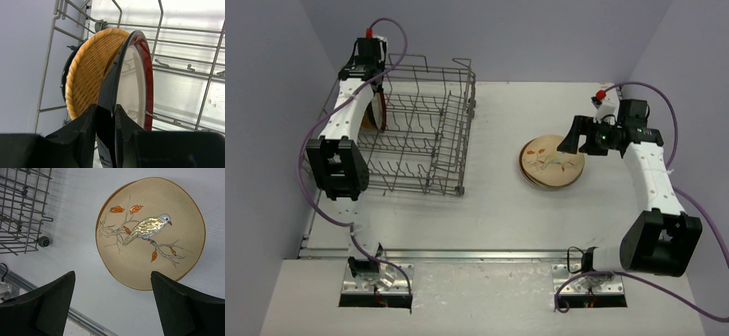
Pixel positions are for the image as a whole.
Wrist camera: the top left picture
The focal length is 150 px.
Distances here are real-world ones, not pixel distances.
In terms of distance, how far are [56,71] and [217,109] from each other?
0.344 metres

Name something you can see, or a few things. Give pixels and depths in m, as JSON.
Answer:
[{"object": "red-rimmed plate", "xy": [136, 84], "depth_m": 0.250}, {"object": "tan plate", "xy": [88, 72], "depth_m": 0.219}]

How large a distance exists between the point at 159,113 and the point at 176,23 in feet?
0.611

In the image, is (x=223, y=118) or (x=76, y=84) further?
(x=223, y=118)

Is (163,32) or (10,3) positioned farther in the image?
(163,32)

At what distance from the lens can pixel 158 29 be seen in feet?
1.049

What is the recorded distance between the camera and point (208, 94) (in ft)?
0.941

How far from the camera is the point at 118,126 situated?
0.087 metres

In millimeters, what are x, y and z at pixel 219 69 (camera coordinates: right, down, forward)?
(196, -26, 281)

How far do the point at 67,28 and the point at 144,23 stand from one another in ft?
0.595

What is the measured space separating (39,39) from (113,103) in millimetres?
264

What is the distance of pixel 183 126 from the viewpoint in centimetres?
29.7

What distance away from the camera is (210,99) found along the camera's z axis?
285 millimetres

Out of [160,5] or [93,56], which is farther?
[160,5]

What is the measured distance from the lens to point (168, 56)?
0.315 metres

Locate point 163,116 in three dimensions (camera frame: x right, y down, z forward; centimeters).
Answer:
(10.6, 6.8, 31.5)

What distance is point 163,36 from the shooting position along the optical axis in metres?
0.322

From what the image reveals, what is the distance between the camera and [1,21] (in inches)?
9.71
